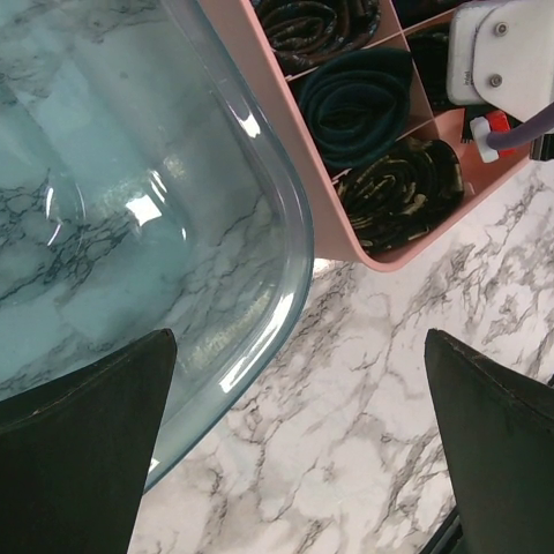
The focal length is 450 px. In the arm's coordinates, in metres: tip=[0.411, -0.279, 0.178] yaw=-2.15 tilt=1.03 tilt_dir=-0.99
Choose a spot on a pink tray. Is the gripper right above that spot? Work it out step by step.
Pink tray: pixel (234, 20)
Spot straight below the gripper: (165, 318)
Offset right in the picture ≈ 0.010 m
Offset up in the picture ≈ 0.150 m
Picture right, in the arm's axes = (cos(yaw), sin(yaw)) = (cos(-2.15), sin(-2.15)) = (-0.547, -0.837)
Picture up, in the arm's axes = (-sin(yaw), cos(yaw)) = (0.837, -0.547)
Move = offset right * picture right + offset up * picture up = 0.010 * (-0.547, -0.837) + 0.150 * (0.837, -0.547) = (0.120, -0.090) m
New position = tip + move = (0.411, -0.279) + (0.120, -0.090) = (0.531, -0.369) m
Distance to move = sqrt(0.120^2 + (-0.090)^2) = 0.150 m
Lined up (within 0.02 m)? 0.150 >= 0.02, so no
